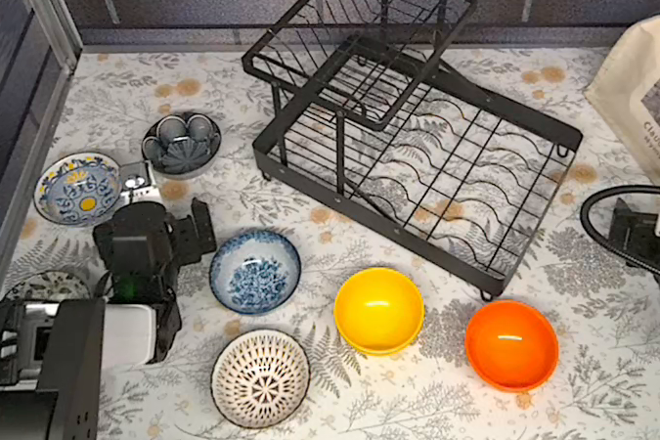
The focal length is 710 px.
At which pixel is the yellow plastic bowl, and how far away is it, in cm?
(377, 311), 91.0 cm
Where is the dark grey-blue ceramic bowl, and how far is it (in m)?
(177, 142), 1.082 m
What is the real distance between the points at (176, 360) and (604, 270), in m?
0.581
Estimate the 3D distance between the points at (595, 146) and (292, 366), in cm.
57.3
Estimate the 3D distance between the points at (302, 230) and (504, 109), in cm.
35.4
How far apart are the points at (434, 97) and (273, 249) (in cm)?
38.0
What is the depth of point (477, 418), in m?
0.850
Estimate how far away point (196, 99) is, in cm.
117.2
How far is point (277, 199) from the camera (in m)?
1.042
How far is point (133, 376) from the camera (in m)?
0.879
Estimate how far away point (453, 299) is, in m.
0.942
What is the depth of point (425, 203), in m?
1.022
